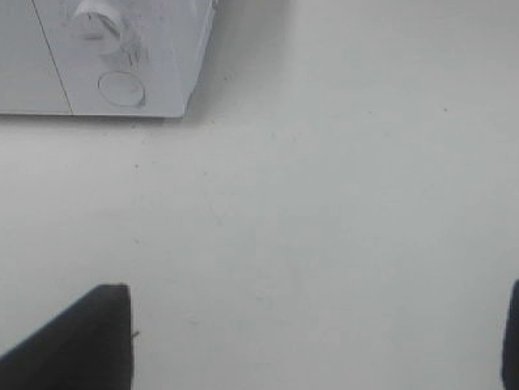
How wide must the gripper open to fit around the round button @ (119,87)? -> about 3.5 centimetres
